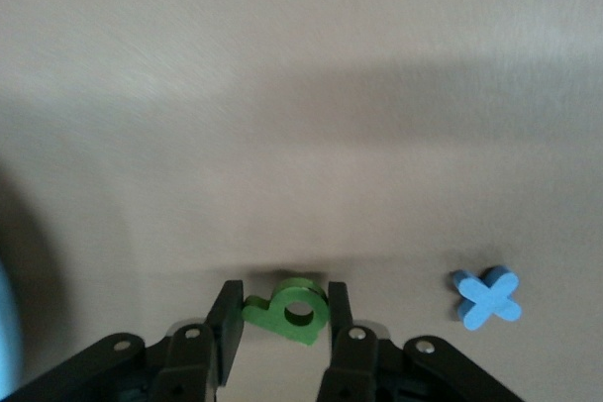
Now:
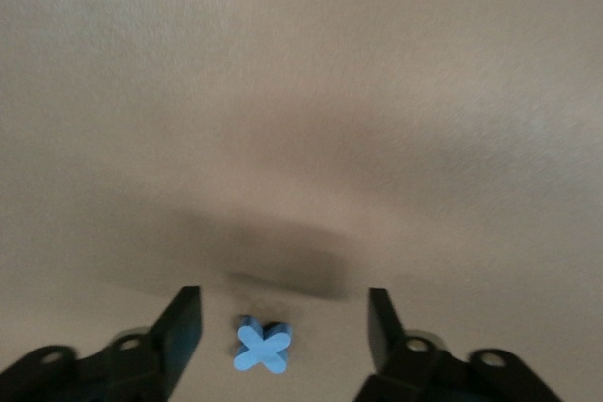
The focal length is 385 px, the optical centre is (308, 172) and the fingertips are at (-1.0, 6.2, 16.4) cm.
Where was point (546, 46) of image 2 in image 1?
out of view
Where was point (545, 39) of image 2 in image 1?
out of view
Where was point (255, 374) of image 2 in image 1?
[491, 328]
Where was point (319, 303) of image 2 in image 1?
[531, 231]
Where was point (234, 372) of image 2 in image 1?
[467, 333]
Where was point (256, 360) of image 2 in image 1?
[487, 313]
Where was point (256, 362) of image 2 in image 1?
[488, 315]
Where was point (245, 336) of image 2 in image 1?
[468, 290]
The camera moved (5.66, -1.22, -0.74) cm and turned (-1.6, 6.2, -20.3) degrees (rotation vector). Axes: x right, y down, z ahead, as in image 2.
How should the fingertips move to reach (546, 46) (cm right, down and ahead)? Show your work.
Same point in image 1: out of view, so can't triangulate
Depth by eye ≈ 15.0 cm
Right of the camera ≈ 9.4 cm
Down from the camera ≈ -5.0 cm
Offset = (right, down, depth) − fingertips = (9.4, -5.0, 15.0) − (-1.0, 6.2, 16.4) = (10.4, -11.2, -1.4) cm
Would closing now pinch that exact spot? no
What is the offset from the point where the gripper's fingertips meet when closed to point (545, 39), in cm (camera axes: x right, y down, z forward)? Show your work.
Same point in image 1: out of view, so can't triangulate
Depth by eye ≈ 14.9 cm
Right of the camera = (x − centre x) × depth ÷ focal length = (545 − 308) × 14.9 ÷ 385 = 9.2 cm
Down from the camera = (y − centre y) × depth ÷ focal length = (39 − 172) × 14.9 ÷ 385 = -5.1 cm
Offset = (right, down, depth) − fingertips = (9.2, -5.1, 14.9) − (-1.0, 6.2, 16.4) = (10.2, -11.3, -1.5) cm
Would closing now pinch that exact spot? no
